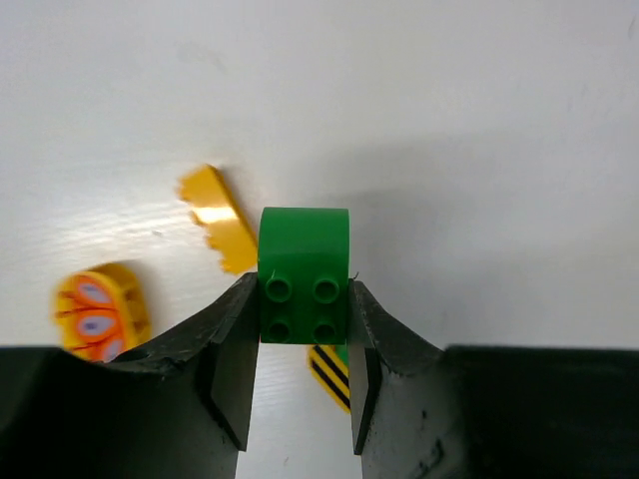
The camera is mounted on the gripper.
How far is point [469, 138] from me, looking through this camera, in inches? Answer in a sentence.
Point [469, 138] sits 10.2 in from the camera.

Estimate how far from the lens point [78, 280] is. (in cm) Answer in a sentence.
Point [78, 280] sits 21.6 cm from the camera.

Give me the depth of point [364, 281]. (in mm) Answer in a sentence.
From where the picture was taken, point [364, 281] is about 263 mm away.

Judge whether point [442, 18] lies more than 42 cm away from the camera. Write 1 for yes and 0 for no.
0

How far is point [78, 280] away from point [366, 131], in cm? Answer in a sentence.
distance from point [78, 280] to point [366, 131] is roughly 19.3 cm

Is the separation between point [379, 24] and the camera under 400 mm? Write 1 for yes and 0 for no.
1

